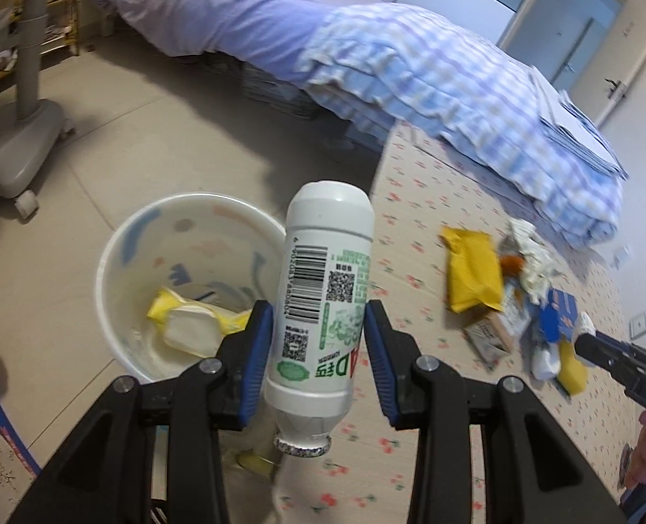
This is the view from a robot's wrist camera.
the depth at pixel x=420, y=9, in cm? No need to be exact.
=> 45 cm
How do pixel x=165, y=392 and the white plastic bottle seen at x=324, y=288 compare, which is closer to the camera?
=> Pixel x=165, y=392
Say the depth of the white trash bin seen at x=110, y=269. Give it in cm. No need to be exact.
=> 19 cm
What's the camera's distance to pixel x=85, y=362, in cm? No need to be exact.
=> 37 cm
